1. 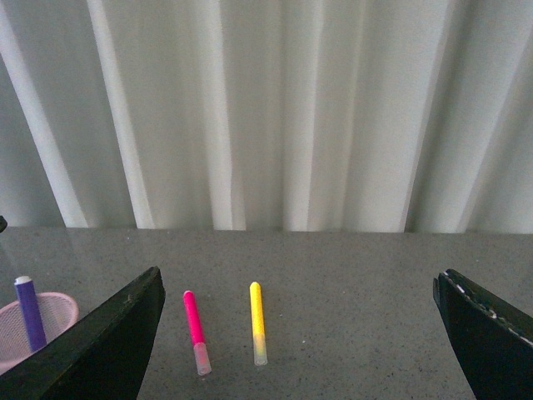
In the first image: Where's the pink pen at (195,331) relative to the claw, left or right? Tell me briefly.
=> Pretty sure it's left.
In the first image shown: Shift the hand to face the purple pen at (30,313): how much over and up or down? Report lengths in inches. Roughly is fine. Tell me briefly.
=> It needs 10 inches left and 8 inches down.
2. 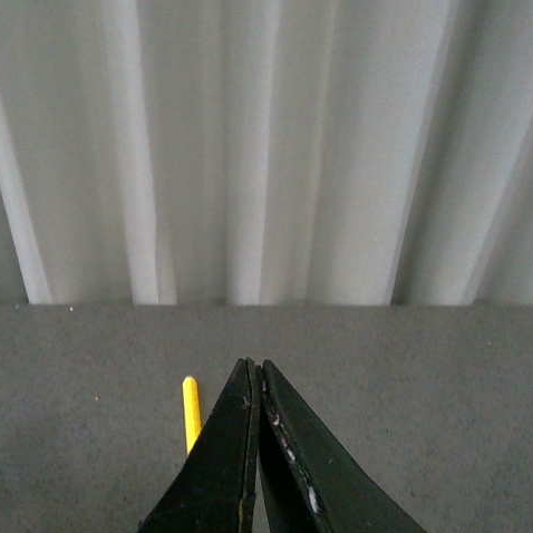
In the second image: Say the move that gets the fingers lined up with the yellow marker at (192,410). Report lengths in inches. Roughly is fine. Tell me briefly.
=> 1 inch left and 11 inches down should do it.
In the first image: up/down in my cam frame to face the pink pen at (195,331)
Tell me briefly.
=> It has to go down to point at the pink pen at (195,331).
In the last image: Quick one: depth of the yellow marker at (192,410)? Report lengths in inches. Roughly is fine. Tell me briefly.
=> That's 18 inches.
